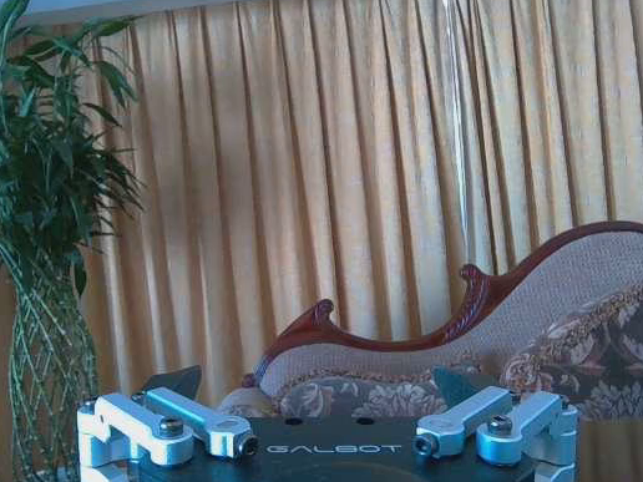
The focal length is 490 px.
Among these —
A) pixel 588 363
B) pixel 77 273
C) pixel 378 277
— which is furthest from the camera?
pixel 378 277

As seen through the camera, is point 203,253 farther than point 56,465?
Yes

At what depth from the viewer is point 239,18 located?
244.6 centimetres

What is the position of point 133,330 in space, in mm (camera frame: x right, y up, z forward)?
(-942, -451, 2397)

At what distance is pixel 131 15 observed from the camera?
7.893ft

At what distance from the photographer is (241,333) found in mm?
2429

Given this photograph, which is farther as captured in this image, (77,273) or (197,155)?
(197,155)

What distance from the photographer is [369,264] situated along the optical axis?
2.401 meters

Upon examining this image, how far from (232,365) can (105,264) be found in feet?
2.678

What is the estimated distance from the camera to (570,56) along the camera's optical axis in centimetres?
247.6

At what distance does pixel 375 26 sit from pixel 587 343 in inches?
67.76

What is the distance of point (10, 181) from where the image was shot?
1.598m

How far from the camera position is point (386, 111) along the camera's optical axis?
2433 millimetres

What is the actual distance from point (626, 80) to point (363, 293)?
5.341 ft

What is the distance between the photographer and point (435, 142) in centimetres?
241.8

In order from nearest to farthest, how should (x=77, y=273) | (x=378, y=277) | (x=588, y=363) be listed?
(x=588, y=363) < (x=77, y=273) < (x=378, y=277)

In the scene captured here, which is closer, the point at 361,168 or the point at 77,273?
the point at 77,273

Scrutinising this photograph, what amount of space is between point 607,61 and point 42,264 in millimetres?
2675

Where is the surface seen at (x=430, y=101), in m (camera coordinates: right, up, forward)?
(0.523, 0.671, 2.426)

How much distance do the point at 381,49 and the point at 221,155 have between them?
0.940 m

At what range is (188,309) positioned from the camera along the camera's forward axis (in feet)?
7.944

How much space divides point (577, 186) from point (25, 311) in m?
2.483

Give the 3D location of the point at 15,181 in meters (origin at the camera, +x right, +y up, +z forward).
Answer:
(-1.031, 0.203, 1.599)
